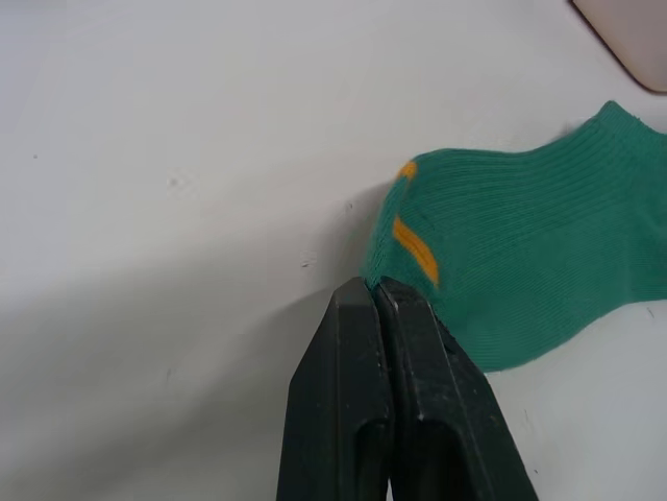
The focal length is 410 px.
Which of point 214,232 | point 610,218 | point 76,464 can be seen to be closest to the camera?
point 76,464

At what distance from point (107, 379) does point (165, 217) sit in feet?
0.15

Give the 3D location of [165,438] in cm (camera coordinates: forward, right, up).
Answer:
(9.5, -3.9, -4.5)

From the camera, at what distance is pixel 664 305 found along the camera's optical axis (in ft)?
0.66

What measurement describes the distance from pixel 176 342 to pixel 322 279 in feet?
0.15

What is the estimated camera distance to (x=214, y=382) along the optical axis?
10.4 centimetres

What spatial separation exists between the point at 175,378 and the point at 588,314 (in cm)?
14.3

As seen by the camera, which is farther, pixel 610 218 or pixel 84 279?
pixel 610 218

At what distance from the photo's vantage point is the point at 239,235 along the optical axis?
12.5cm

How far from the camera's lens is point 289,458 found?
2.17 inches

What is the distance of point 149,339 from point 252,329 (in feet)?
0.09

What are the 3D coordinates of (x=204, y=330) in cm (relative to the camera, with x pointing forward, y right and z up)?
(10.9, -3.4, -2.2)

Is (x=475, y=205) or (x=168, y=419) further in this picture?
(x=475, y=205)

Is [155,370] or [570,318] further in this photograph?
[570,318]

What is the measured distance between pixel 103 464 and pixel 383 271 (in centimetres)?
7.7

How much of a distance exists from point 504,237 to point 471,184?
2.2cm

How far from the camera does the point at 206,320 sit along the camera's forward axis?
0.11m

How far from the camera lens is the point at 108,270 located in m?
0.11

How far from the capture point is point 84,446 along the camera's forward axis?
0.09 m

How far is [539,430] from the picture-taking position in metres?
0.13

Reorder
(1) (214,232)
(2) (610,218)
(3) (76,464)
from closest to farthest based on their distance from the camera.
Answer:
(3) (76,464), (1) (214,232), (2) (610,218)

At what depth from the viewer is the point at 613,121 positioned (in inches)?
7.07

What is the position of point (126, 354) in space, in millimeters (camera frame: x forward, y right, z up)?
(100, -51, -26)
